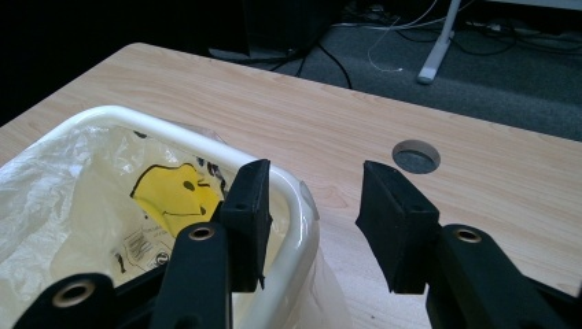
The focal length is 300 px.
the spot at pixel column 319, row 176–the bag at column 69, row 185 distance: 0.22 m
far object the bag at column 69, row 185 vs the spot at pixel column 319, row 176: the spot at pixel column 319, row 176
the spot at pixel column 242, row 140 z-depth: 0.37 m
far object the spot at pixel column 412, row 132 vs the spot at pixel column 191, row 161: the spot at pixel column 412, row 132
